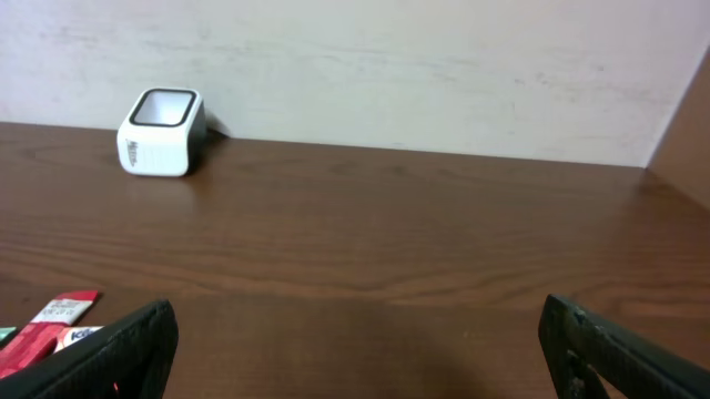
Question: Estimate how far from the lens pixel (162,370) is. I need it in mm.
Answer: Depth: 89 mm.

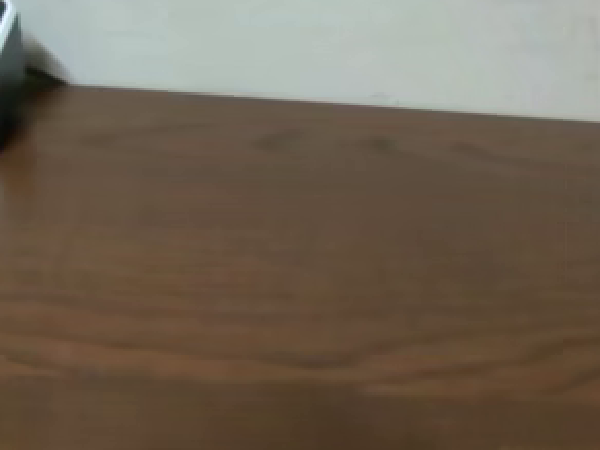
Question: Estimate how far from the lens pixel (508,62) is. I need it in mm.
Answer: Depth: 578 mm.

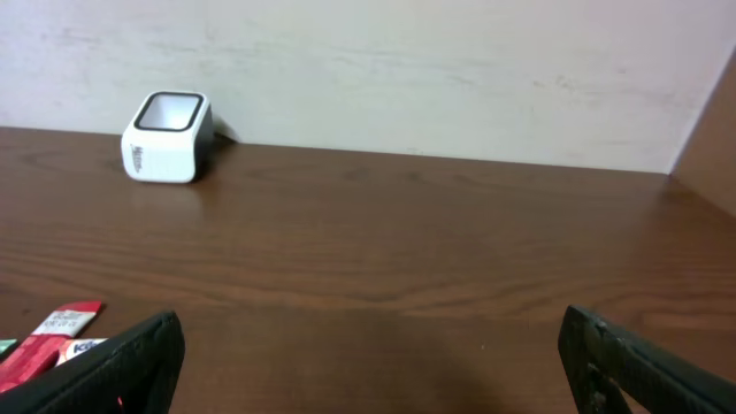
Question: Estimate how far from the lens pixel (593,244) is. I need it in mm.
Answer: Depth: 421 mm.

